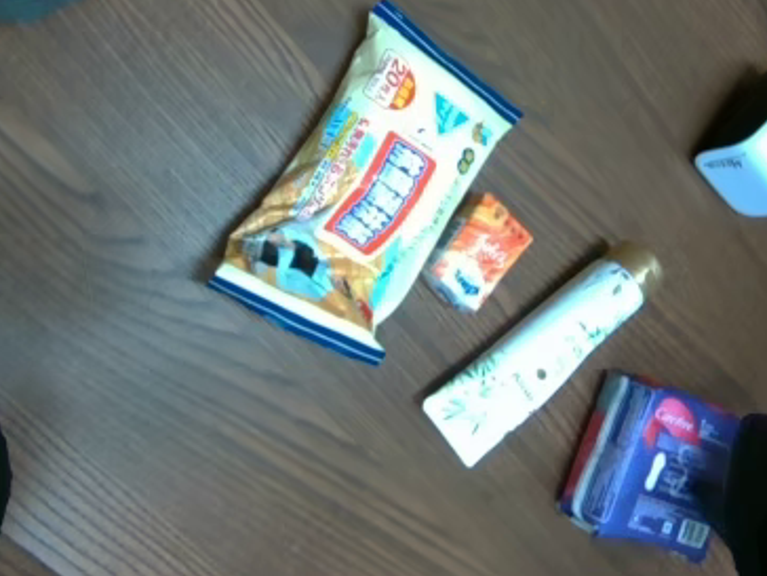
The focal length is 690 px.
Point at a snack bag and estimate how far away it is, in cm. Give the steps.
Position in the image: (331, 247)
Edge pixels: (288, 328), (444, 55)
Span in pixels = √((444 - 288)² + (328 - 55)²) = 314 px
Physical span ≈ 21.4 cm
Depth = focal length × physical span / span in pixels = 690 × 21.4 / 314 = 47.0 cm
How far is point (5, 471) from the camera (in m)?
0.092
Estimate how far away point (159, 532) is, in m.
0.445
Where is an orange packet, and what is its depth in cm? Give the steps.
Position in the image: (485, 243)
Edge pixels: (440, 296), (507, 212)
Span in pixels = √((507 - 440)² + (296 - 212)²) = 107 px
Physical span ≈ 7.9 cm
Depth = focal length × physical span / span in pixels = 690 × 7.9 / 107 = 50.9 cm
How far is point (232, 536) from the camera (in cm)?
46.3
